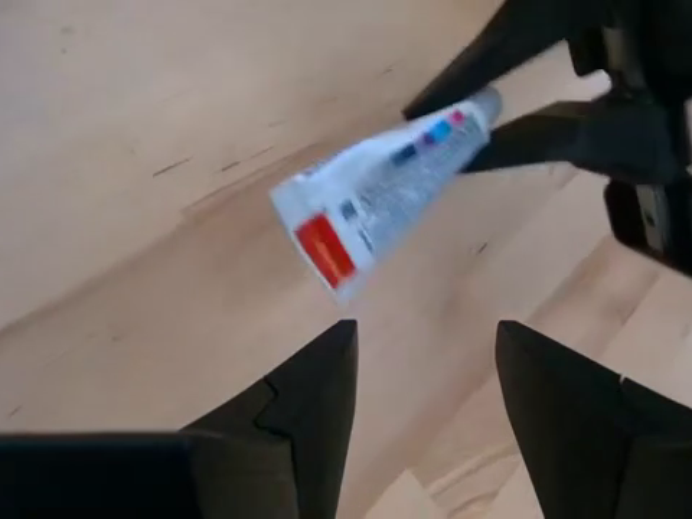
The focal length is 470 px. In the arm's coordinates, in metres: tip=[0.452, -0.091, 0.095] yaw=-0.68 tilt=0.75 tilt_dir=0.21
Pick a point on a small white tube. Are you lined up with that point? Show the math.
Small white tube: pixel (352, 202)
Spot straight below the gripper: (294, 352)
Offset right in the picture ≈ -0.011 m, after correcting for the viewing angle (in raw pixels, the point is right of the landing spot)
Offset up in the picture ≈ 0.040 m
Picture right, in the arm's axes = (cos(yaw), sin(yaw)) = (cos(-0.68), sin(-0.68)) = (0.778, -0.629)
Picture up, in the arm's axes = (-sin(yaw), cos(yaw)) = (0.629, 0.778)
Move = offset right × picture right + offset up × picture up = -0.011 × (0.778, -0.629) + 0.040 × (0.629, 0.778) = (0.017, 0.038) m
Goal = tip + move = (0.452, -0.091) + (0.017, 0.038) = (0.469, -0.053) m
Length of the move = √(0.017² + 0.038²) = 0.042 m
Lined up (within 0.02 m)? 0.042 ≥ 0.02, so no
